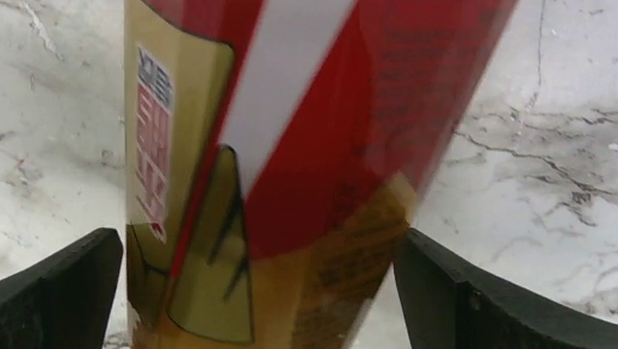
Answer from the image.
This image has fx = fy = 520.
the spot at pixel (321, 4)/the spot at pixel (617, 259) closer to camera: The spot at pixel (321, 4)
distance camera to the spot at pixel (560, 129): 15.4 centimeters
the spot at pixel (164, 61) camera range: 8.6 centimeters
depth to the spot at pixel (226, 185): 9.1 centimeters
